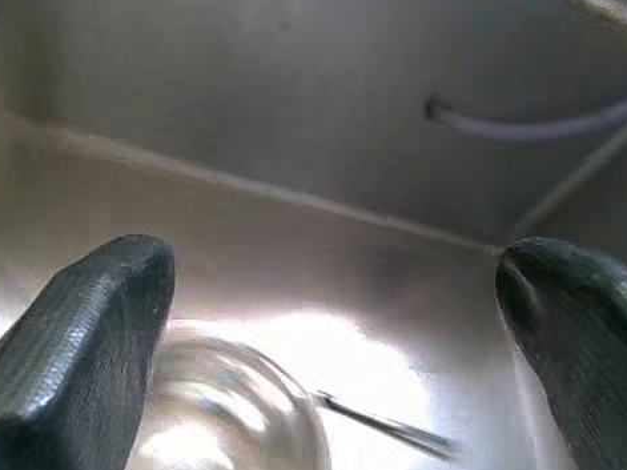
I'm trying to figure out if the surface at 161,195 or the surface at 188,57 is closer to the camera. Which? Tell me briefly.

The surface at 188,57 is in front.

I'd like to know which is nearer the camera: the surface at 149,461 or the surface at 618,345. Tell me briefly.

The nearer one is the surface at 618,345.

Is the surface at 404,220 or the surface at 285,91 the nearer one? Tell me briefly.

Going with the surface at 285,91.

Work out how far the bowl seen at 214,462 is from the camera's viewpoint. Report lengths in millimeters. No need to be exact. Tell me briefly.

Approximately 313mm.

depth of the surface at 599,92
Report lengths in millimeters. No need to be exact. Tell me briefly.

Looks like 331mm.

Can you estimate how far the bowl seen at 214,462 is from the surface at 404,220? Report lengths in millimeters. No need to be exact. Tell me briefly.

I'd say 234mm.

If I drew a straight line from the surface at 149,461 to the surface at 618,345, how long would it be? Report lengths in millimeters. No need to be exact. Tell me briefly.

Roughly 294mm.

